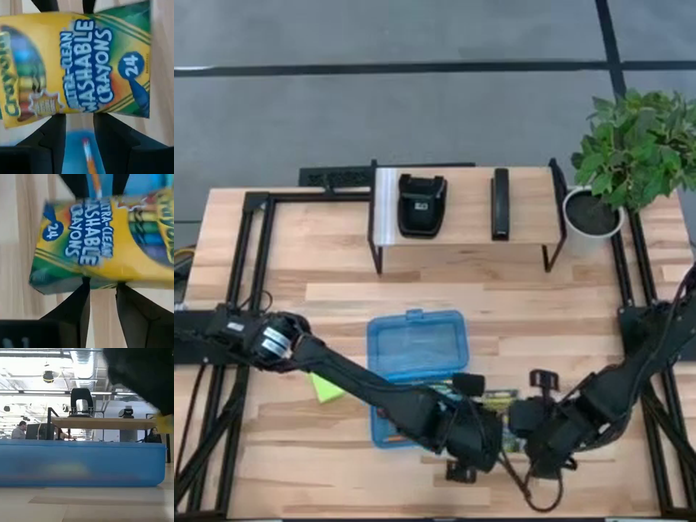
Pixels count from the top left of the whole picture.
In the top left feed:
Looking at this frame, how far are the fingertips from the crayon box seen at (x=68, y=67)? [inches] 1.9 in
